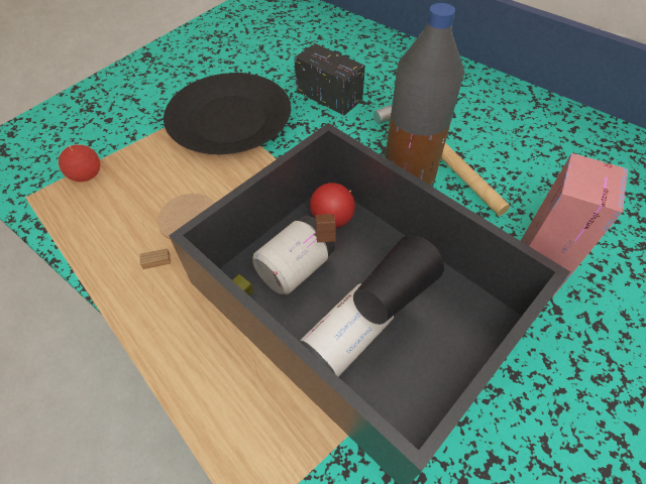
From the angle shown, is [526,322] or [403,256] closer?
[526,322]

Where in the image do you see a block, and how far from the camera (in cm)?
[154,258], 69.7 cm

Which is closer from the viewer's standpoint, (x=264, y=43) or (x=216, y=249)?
(x=216, y=249)

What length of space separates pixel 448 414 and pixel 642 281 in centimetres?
43.2

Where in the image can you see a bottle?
(425, 97)

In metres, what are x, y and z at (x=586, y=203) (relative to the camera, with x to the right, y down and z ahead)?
(0.299, -0.044, 0.521)

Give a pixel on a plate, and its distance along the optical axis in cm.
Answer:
(227, 113), 91.0 cm

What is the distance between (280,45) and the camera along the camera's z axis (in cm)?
105.7

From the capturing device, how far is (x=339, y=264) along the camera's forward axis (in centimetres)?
70.1

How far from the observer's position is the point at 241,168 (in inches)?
32.52

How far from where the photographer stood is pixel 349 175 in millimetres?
740

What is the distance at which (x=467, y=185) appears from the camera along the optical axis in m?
0.788

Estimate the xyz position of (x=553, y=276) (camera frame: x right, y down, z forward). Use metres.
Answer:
(0.276, 0.042, 0.549)

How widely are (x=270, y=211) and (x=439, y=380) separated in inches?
13.62

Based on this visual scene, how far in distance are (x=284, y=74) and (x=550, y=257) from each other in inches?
26.23

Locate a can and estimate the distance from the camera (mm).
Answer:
[341,335], 564 mm

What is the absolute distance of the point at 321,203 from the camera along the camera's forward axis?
0.692 metres

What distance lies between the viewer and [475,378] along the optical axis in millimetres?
478

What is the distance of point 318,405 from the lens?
577 mm

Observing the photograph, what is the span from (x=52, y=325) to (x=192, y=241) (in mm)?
1130
